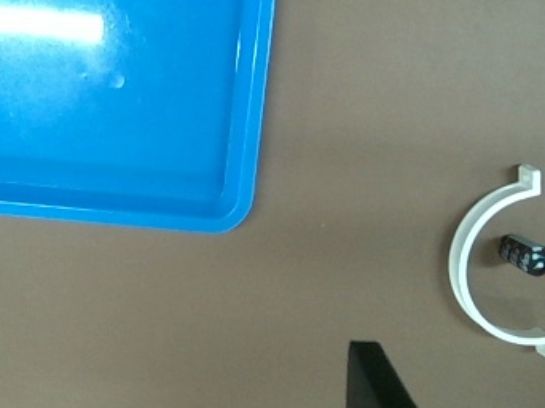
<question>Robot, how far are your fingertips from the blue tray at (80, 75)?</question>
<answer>about 0.449 metres</answer>
